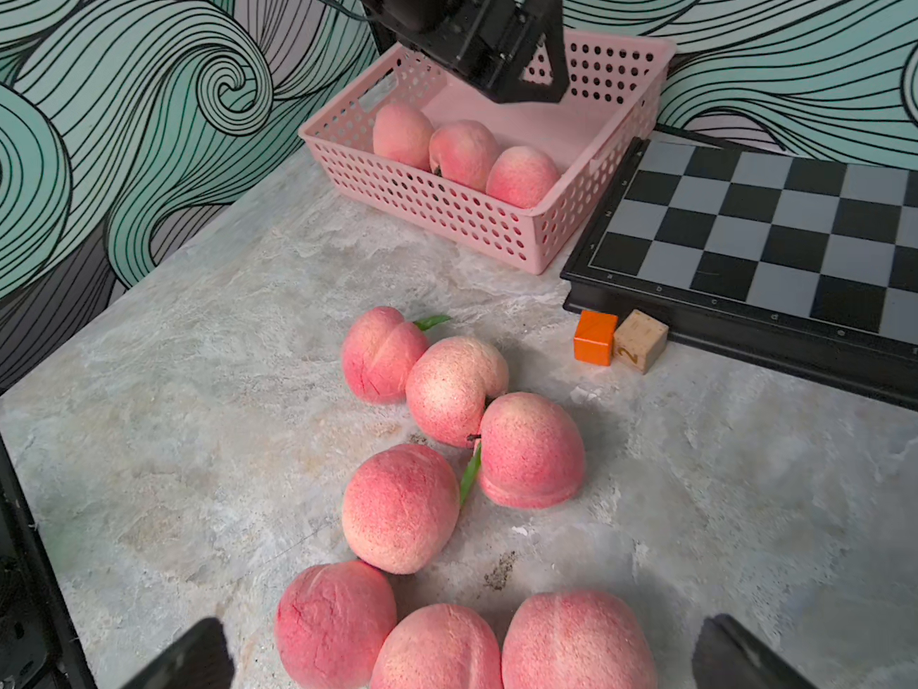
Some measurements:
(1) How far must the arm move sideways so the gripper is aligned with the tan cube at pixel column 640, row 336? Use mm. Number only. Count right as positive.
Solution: 140
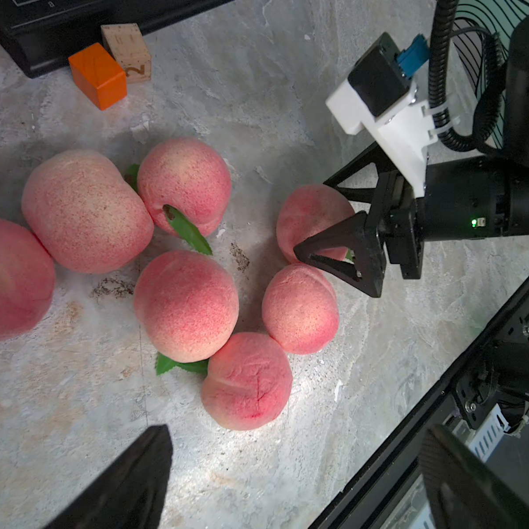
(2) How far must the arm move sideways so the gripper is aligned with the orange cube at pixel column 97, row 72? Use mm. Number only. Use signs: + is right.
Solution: -161
